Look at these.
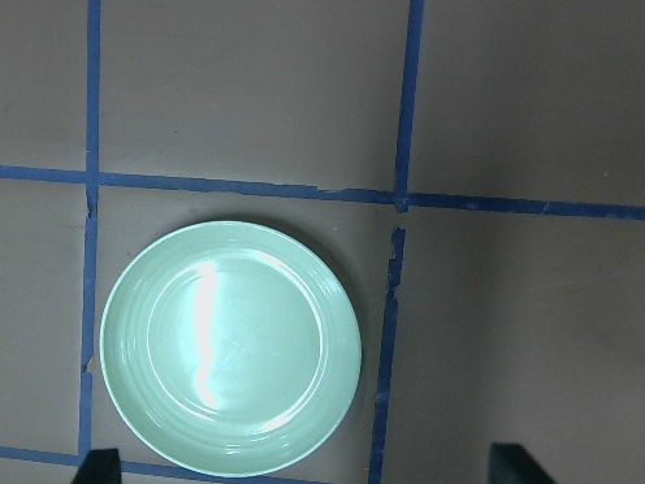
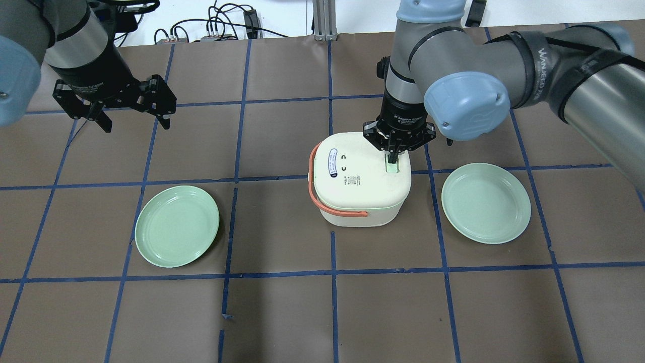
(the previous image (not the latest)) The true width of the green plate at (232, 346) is 8 inches.
